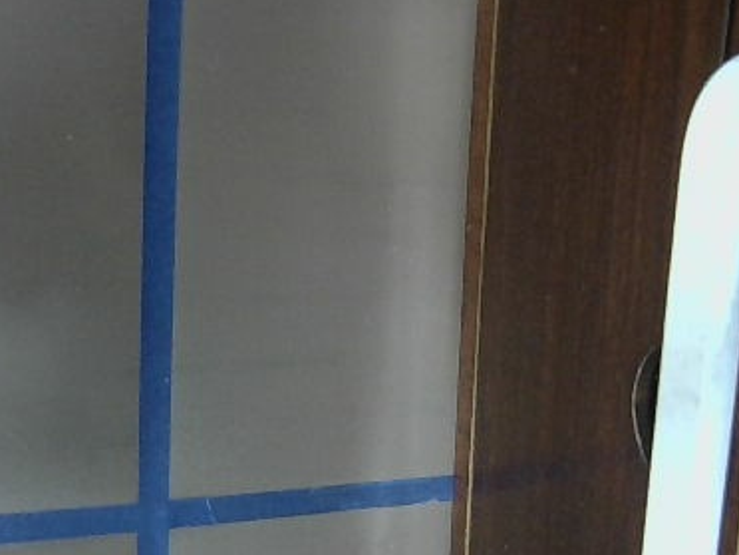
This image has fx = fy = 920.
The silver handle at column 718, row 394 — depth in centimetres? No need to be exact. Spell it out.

Seventeen centimetres.

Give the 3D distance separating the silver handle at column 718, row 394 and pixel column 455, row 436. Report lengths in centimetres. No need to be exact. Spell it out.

Eighteen centimetres.

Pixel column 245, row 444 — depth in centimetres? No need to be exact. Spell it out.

Thirty centimetres.

